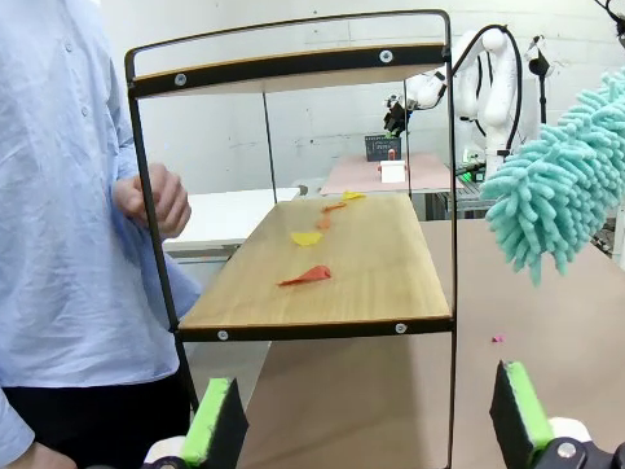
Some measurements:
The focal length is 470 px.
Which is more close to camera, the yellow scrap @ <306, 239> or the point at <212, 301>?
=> the point at <212, 301>
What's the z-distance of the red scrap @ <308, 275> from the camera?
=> 41 cm
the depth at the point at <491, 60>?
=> 186 cm
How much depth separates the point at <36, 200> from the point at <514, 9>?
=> 276 cm
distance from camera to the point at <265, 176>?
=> 368 cm
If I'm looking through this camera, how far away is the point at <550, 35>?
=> 318 cm
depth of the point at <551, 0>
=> 310 cm
